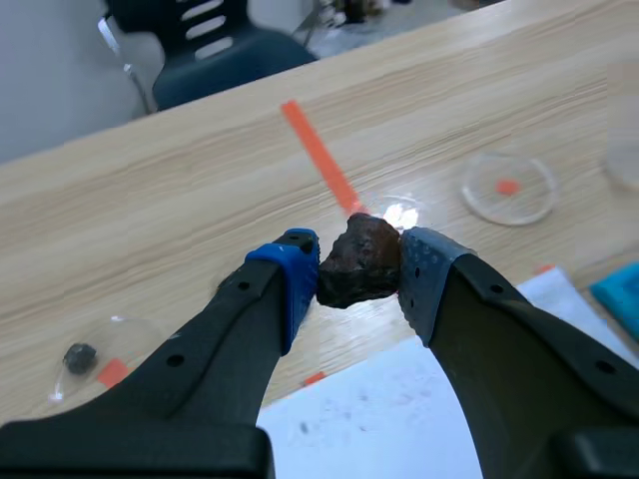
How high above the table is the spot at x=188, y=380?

The spot at x=188, y=380 is 24 centimeters above the table.

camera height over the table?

The camera is 31 centimeters above the table.

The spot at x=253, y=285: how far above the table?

The spot at x=253, y=285 is 22 centimeters above the table.

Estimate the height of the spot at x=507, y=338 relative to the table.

Measured up from the table, the spot at x=507, y=338 is at 22 centimeters.

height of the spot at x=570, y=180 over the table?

Relative to the table, the height of the spot at x=570, y=180 is 0 centimeters.

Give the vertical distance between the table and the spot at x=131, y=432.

The spot at x=131, y=432 is 26 centimeters above the table.

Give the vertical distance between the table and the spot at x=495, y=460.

The spot at x=495, y=460 is 20 centimeters above the table.

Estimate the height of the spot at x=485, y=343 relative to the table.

Relative to the table, the height of the spot at x=485, y=343 is 21 centimeters.

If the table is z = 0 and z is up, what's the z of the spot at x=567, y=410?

Relative to the table, the height of the spot at x=567, y=410 is 23 centimeters.

